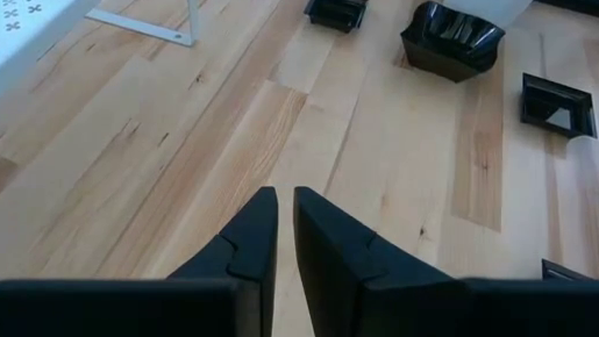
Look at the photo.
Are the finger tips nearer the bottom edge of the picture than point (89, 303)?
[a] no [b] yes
[a] no
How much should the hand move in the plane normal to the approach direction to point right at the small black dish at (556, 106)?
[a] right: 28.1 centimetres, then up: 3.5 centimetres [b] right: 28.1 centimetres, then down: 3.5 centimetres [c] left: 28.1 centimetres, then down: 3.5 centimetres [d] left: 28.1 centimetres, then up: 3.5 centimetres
[b] right: 28.1 centimetres, then down: 3.5 centimetres
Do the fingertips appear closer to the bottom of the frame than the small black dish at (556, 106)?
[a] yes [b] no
[a] yes
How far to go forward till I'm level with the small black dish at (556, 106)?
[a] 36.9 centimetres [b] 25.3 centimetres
[b] 25.3 centimetres
